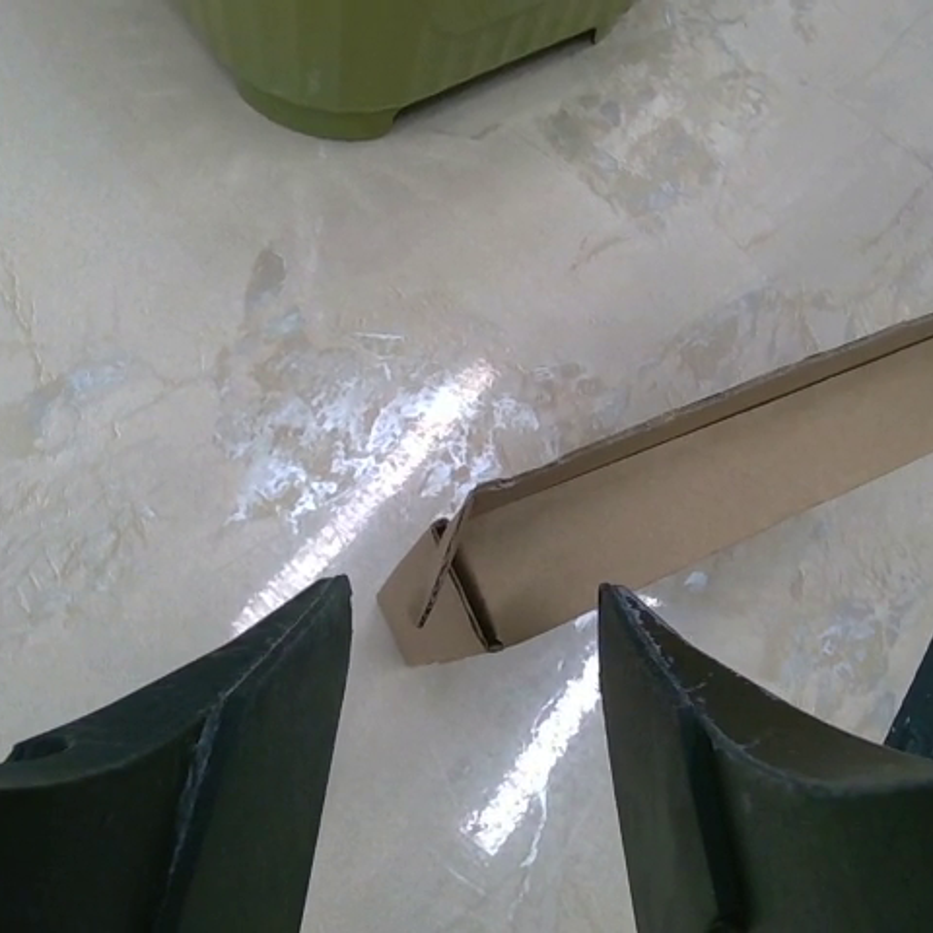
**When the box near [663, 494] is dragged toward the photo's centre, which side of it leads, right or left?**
left

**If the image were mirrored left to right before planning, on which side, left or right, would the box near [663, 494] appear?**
left

